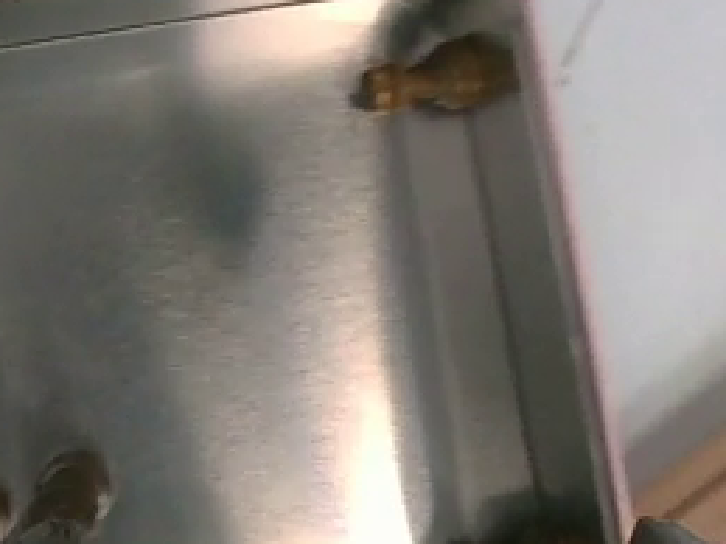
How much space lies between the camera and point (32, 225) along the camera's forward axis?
0.248 meters

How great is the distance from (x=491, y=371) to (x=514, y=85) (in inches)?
2.85

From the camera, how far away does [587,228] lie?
28.4 centimetres

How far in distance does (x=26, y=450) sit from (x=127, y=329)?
1.40 inches

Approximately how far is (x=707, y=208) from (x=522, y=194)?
2.95 inches

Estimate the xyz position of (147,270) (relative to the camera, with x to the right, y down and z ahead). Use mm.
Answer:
(-50, 0, 254)

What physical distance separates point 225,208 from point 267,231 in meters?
0.011

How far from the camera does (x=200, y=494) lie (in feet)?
0.835

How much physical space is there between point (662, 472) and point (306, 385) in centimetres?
9.9

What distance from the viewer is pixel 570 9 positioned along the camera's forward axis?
0.285m

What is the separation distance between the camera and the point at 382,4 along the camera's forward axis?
265 millimetres

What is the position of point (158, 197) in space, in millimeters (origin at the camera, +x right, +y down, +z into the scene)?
(-47, -17, 255)

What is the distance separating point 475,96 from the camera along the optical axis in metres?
0.254

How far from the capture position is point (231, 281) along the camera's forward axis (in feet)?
0.848

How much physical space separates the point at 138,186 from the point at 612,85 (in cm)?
12.3

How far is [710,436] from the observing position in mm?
288

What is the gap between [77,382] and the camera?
0.817ft

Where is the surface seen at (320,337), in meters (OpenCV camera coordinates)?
(-0.010, 0.016, 0.262)
